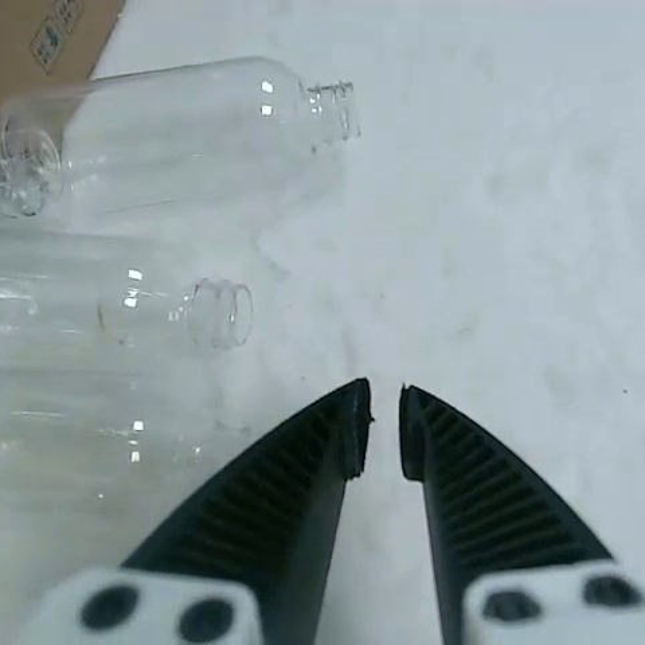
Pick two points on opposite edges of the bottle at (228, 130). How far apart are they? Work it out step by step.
True size: about 12.8 cm
Opposite edges: (1, 165), (355, 112)
Size in the image = sqrt((355 - 1)^2 + (165 - 112)^2) = 358 px
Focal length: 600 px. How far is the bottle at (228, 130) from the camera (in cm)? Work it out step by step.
Depth = focal length * true size / size in the image = 600 * 12.8 / 358 = 21.5 cm
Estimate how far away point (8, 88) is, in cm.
21.8
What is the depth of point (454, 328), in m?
0.189
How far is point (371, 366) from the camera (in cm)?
18.4
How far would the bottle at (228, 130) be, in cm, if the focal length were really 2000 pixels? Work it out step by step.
Depth = focal length * true size / size in the image = 2000 * 12.8 / 358 = 71.5 cm
